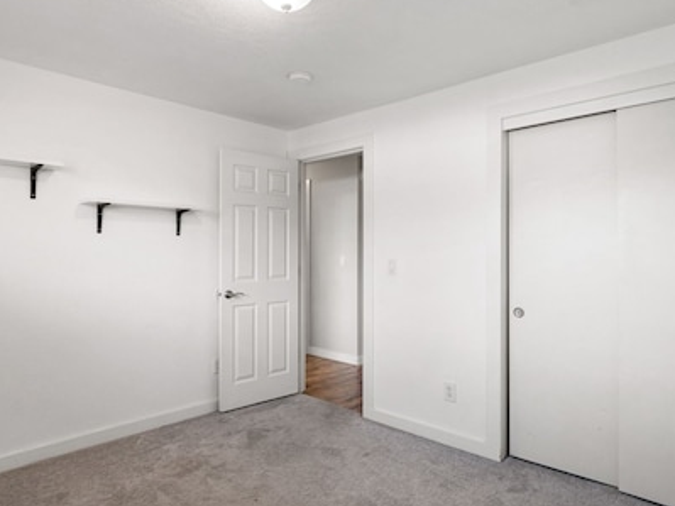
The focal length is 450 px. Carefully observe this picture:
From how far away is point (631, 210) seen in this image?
2525 millimetres

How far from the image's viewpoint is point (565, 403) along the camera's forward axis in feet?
9.09

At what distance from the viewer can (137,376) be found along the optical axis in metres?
3.19

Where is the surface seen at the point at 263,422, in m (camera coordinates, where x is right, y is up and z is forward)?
(-0.59, -1.31, 3.42)

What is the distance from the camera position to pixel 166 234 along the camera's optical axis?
3.38m

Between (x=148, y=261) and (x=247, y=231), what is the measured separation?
87 centimetres

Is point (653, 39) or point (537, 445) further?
point (537, 445)

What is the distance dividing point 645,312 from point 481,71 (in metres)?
1.69

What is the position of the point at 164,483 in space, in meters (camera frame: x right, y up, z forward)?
(-0.99, -1.31, 2.48)

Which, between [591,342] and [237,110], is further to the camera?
[237,110]

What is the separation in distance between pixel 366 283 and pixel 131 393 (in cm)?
195

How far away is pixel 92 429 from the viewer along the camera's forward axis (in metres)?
2.95

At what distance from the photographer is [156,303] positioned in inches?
130

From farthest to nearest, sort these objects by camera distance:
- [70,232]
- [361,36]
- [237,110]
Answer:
[237,110] > [70,232] > [361,36]

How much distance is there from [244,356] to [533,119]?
276 cm

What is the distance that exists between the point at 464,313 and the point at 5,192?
3.02m

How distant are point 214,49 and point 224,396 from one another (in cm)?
258

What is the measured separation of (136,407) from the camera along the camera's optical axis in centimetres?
318

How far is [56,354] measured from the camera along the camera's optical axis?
9.17ft

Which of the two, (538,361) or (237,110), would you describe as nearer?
(538,361)

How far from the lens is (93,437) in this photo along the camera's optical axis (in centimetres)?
294

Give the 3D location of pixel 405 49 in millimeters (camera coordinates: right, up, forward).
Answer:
(376, 1157, 2582)

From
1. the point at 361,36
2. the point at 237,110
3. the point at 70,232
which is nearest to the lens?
the point at 361,36
